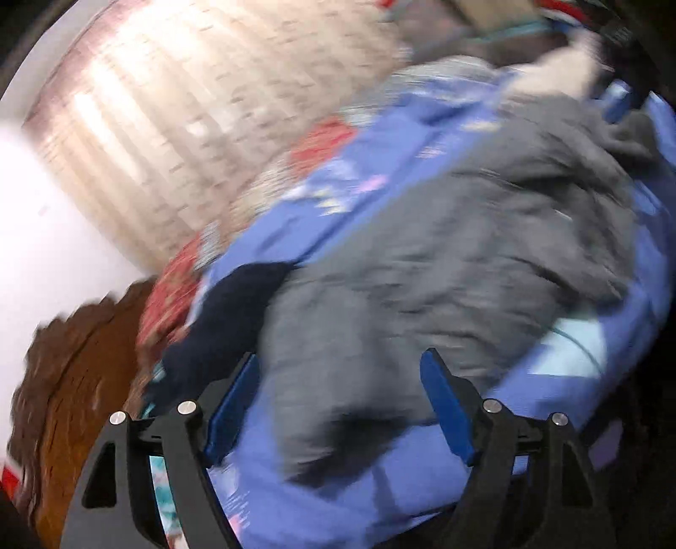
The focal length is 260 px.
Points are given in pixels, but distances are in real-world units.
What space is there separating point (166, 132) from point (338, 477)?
1643 millimetres

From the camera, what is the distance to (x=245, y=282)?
1.851 feet

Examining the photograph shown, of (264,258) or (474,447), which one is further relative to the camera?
(264,258)

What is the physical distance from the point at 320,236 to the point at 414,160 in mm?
319

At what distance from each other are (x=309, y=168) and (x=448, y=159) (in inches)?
16.67

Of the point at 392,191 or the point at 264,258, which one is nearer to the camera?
the point at 392,191

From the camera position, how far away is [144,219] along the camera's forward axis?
117.8 cm

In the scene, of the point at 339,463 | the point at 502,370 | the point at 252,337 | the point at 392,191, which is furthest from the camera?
the point at 392,191

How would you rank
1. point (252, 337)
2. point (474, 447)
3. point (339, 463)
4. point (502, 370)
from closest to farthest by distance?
1. point (474, 447)
2. point (502, 370)
3. point (339, 463)
4. point (252, 337)

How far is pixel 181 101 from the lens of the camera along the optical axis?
961mm

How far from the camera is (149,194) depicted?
1139mm

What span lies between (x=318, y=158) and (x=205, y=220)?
0.898m

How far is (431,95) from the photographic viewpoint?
61.0 centimetres

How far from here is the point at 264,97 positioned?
43.22 inches

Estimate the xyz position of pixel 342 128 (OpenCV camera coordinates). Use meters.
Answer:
(0.012, -0.547, 0.779)

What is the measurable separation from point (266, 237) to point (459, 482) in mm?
716

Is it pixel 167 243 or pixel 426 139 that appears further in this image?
pixel 167 243

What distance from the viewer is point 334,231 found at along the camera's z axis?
63.1 centimetres

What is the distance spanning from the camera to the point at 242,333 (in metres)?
0.468

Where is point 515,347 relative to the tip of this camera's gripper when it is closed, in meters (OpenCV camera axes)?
(0.138, 0.013, 0.034)

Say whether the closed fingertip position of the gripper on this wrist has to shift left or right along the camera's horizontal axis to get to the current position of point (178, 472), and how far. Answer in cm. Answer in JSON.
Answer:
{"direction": "left", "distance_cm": 4.1}

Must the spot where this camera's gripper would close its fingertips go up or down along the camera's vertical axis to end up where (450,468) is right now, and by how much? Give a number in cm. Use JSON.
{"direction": "down", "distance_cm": 11.0}

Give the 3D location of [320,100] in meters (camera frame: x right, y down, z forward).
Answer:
(-0.104, -1.051, 1.186)

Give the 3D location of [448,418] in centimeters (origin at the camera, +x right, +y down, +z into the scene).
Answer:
(4.0, 4.8, 8.0)

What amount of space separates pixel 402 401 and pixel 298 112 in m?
1.486

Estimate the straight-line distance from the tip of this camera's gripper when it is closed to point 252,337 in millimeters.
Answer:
378

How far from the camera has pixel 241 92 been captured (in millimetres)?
1048
